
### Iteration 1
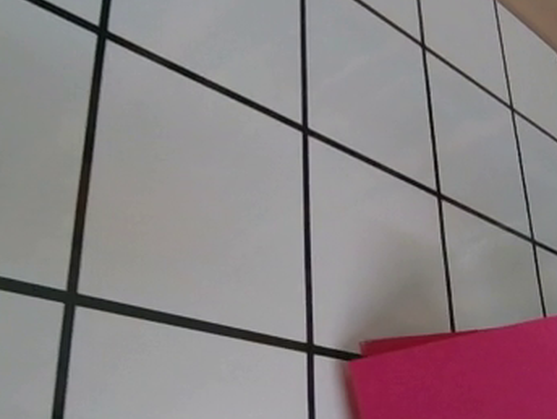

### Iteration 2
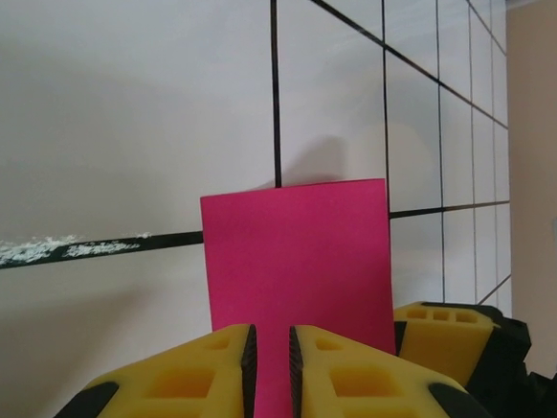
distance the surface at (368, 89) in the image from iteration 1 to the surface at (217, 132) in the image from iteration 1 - 4 in.
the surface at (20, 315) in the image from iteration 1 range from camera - 7 in.
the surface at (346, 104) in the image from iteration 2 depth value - 7 in.
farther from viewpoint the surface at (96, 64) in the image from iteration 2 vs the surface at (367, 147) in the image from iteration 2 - The surface at (367, 147) in the image from iteration 2.
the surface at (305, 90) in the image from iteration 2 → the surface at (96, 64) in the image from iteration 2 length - 4 in.
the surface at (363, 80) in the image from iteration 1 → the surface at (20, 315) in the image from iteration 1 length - 9 in.
